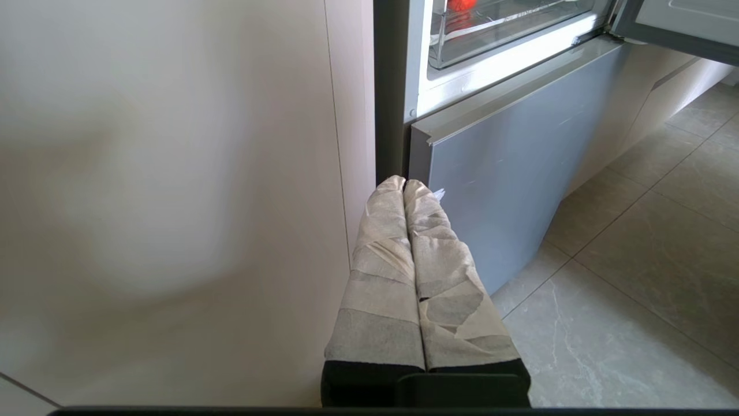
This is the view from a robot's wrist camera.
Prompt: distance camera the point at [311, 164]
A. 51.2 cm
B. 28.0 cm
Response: A

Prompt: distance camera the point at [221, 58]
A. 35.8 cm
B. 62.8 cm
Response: A

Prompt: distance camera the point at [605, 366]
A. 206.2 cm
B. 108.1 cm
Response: B

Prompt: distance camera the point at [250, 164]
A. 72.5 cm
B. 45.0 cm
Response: B

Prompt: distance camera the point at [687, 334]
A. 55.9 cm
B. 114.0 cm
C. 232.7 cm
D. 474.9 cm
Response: B

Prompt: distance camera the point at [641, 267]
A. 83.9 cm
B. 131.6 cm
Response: B

